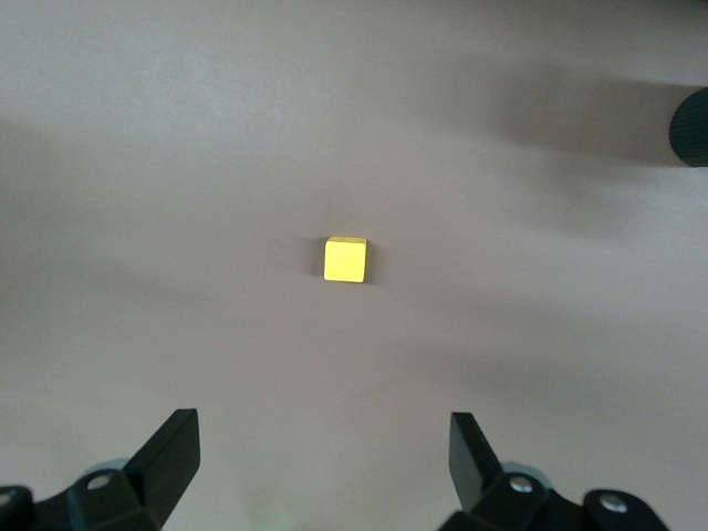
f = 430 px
- pixel <447, 201> camera range: 56cm
- depth at pixel <628, 256>: 56cm
- pixel <435, 20> range from camera: 52cm
- pixel <623, 358> camera depth: 59cm
- depth at pixel <237, 408>: 64cm
